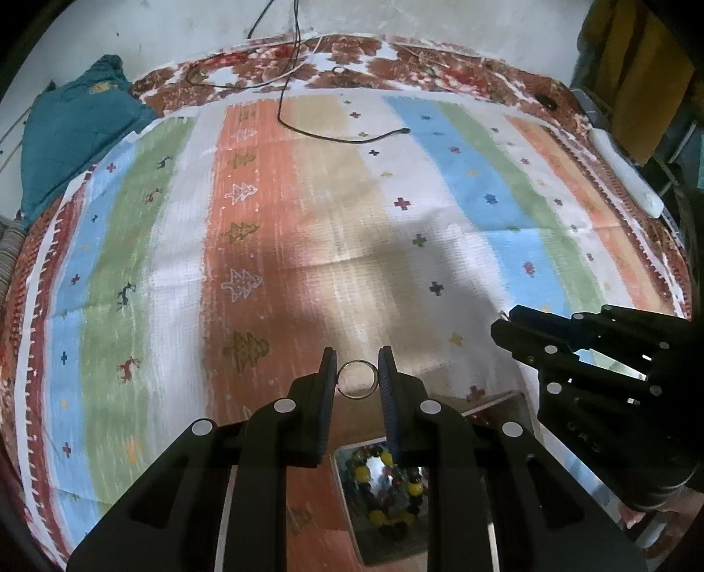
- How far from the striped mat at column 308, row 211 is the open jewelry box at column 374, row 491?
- 28.4 cm
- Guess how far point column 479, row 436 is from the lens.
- 6.7 cm
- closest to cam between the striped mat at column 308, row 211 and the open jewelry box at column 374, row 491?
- the open jewelry box
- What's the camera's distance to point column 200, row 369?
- 19.9 cm
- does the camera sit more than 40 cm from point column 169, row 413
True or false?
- false
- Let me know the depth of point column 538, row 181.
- 39.6 cm
